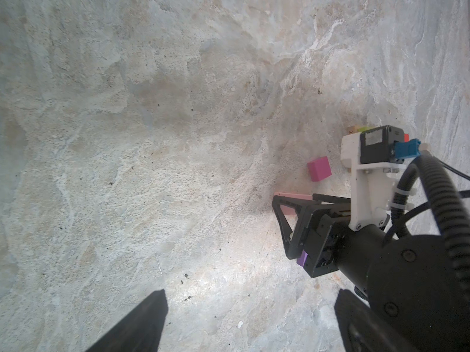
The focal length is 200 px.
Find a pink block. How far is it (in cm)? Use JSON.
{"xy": [319, 166], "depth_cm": 30.4}
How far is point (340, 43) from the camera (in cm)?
33.6
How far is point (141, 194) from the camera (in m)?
0.224
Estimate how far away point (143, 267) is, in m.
0.225
